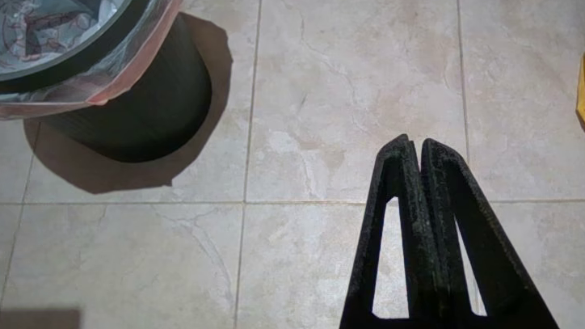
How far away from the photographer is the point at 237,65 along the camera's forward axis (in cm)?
78.6

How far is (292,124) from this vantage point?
2.432ft

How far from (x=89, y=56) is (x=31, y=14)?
0.666 ft

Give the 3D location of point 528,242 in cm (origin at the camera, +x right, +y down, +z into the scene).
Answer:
(30.4, 10.2, 63.1)

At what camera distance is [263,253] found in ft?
2.263

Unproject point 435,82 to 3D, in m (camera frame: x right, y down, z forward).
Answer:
(0.202, -0.116, 0.719)

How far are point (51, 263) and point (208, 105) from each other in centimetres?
29.2

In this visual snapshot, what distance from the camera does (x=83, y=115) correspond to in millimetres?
616

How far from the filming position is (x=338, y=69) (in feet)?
2.475

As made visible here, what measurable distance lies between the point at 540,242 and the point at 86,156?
632mm

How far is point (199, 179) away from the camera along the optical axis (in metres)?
0.740

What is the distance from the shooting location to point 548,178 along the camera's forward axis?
65.2 cm

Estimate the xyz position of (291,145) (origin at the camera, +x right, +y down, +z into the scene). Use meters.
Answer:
(0.000, -0.025, 0.732)

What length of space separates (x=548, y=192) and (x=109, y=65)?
53.8 centimetres

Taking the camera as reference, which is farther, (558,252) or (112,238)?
(112,238)

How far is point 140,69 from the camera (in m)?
0.551

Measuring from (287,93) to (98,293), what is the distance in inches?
14.23

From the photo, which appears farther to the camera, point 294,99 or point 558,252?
point 294,99

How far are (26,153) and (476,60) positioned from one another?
649 millimetres

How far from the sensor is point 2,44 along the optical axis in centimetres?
64.1

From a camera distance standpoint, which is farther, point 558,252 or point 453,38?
point 453,38
